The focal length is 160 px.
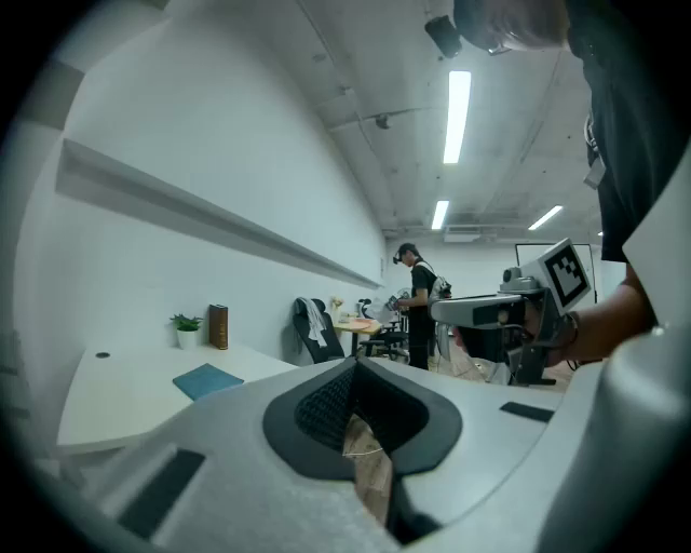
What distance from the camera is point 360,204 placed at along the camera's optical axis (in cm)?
285.9

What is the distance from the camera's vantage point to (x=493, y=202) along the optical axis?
9.771ft

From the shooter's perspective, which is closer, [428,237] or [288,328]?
[288,328]

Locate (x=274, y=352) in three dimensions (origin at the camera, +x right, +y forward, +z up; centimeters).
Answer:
(-62.0, 121.2, -62.9)

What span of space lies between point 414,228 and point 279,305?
4339mm

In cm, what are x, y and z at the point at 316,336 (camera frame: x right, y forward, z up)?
(-28.8, 136.8, -52.4)

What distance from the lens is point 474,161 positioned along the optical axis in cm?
210.1

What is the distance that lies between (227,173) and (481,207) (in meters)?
4.89

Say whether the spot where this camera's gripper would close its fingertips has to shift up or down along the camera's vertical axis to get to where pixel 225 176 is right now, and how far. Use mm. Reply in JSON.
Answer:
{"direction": "up", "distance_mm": 600}

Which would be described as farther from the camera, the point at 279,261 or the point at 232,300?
the point at 279,261

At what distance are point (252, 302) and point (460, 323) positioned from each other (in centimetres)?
122.2

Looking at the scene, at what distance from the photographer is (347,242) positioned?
2.27m

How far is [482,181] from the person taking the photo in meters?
2.50

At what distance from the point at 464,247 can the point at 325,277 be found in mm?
4486

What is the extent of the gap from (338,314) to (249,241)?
1423mm

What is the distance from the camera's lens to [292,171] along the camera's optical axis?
3.910ft

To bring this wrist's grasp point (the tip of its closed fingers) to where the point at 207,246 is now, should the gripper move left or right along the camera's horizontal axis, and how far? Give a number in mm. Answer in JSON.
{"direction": "left", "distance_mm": 826}

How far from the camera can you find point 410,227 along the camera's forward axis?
4.47 meters

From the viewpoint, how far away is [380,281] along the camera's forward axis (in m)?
4.17

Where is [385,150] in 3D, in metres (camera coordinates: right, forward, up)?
(0.591, 2.253, 2.066)

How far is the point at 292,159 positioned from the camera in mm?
1176

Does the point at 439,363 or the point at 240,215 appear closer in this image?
the point at 240,215

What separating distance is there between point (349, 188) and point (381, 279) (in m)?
2.58

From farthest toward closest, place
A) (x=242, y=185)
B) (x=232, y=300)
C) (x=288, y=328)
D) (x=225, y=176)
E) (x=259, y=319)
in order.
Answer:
1. (x=288, y=328)
2. (x=259, y=319)
3. (x=232, y=300)
4. (x=242, y=185)
5. (x=225, y=176)

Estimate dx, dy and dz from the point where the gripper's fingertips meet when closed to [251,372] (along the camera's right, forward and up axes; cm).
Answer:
(-41.5, 44.8, -34.0)

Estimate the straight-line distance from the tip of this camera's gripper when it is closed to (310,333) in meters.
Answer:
1.33

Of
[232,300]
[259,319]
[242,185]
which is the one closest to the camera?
[242,185]
